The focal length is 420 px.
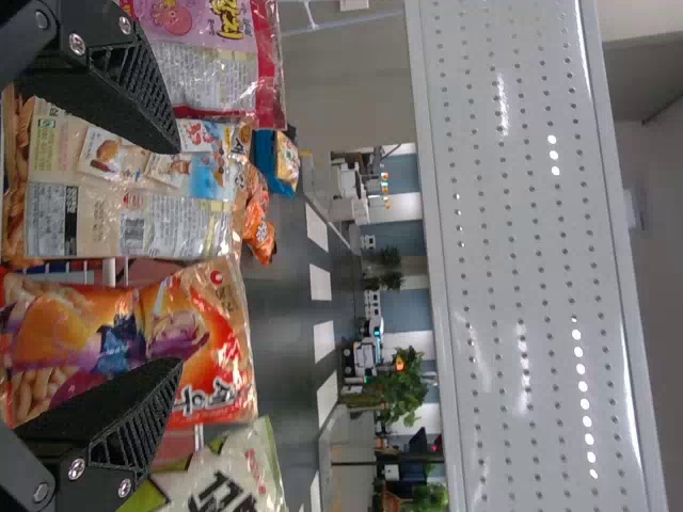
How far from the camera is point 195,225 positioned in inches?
15.54

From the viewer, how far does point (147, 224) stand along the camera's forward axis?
0.372 m

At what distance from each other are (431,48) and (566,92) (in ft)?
0.462

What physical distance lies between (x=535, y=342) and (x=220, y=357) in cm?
29.0

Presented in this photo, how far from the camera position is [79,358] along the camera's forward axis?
0.317m

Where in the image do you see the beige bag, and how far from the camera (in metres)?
(128, 204), 0.364 metres

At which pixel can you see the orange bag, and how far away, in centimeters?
(160, 331), 35.8 centimeters

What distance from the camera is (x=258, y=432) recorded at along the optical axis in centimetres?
42.7

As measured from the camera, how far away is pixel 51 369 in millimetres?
313

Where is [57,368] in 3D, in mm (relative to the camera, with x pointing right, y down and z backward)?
(-218, 87, -314)

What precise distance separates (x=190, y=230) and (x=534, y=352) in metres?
0.340

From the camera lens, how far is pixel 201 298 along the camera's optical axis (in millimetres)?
384

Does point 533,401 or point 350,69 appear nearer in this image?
point 533,401

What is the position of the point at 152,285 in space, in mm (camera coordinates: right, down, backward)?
(-174, 29, -376)

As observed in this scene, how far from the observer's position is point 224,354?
380mm

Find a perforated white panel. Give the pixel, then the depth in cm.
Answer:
(524, 256), 40.0 cm

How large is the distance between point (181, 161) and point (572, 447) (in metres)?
0.444

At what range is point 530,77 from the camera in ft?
1.363
